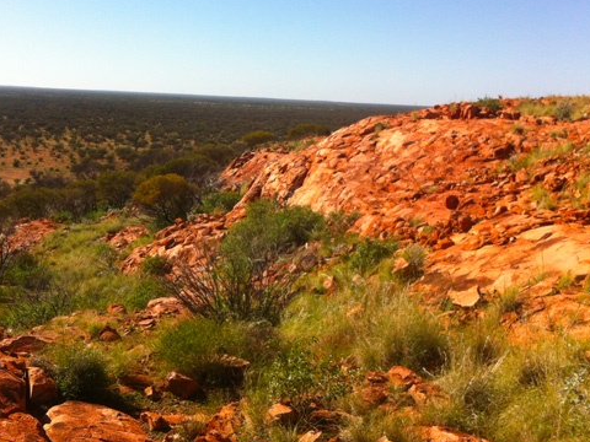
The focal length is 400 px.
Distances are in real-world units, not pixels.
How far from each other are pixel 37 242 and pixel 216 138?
35364mm

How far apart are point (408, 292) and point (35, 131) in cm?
5703

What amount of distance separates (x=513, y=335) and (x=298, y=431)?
2.12 metres

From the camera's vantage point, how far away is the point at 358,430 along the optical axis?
2.33 m

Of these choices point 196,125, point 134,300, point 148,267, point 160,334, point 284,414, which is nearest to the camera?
point 284,414

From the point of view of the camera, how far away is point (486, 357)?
3.29 m

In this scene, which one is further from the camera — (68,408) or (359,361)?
(359,361)

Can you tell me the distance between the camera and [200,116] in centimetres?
7548

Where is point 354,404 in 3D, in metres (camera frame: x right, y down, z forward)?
(0.39, 1.22, 2.68)

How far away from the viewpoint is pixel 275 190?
12.0m

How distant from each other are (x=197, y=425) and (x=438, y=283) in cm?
337

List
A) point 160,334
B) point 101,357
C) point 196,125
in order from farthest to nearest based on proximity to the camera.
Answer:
point 196,125 → point 160,334 → point 101,357

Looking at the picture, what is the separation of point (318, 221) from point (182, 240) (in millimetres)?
3853

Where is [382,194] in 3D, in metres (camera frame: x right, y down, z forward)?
(1.89, -0.57, 8.85)

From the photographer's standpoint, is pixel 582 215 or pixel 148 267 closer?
pixel 582 215

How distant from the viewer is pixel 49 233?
14.1 meters

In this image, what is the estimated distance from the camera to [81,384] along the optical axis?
9.51 ft

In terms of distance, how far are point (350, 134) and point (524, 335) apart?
32.3ft

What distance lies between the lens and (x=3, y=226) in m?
16.9

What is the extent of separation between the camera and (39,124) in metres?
54.3

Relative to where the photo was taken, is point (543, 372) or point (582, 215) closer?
point (543, 372)

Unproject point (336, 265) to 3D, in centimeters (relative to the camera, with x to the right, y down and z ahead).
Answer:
(64, 71, 641)

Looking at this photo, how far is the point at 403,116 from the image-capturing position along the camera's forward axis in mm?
12870
